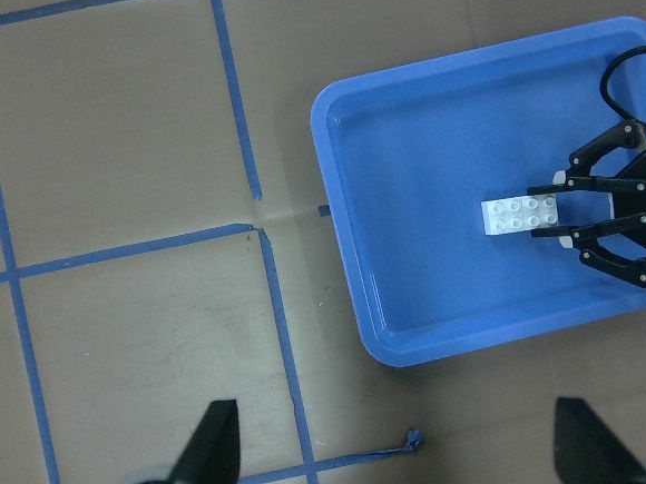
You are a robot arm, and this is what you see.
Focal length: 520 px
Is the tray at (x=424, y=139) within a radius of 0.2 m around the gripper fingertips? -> No.
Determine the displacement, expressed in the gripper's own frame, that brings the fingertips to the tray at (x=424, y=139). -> Right: 0.051 m, up: 0.098 m, forward: 0.349 m.
